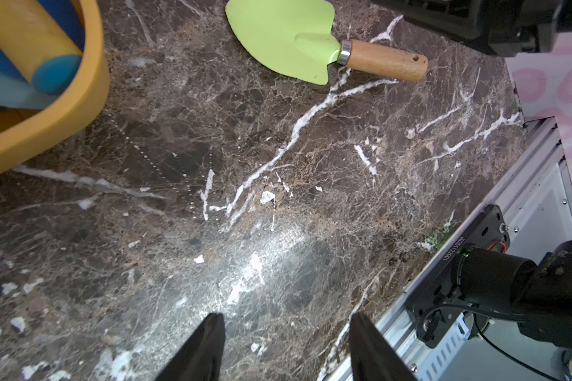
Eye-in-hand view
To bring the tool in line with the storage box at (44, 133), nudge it left.
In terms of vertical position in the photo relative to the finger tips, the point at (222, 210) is further up.
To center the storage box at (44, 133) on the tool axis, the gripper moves 10.8 cm left and 6.1 cm up.
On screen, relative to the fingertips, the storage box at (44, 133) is higher.
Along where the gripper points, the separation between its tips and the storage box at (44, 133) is 4.3 cm.
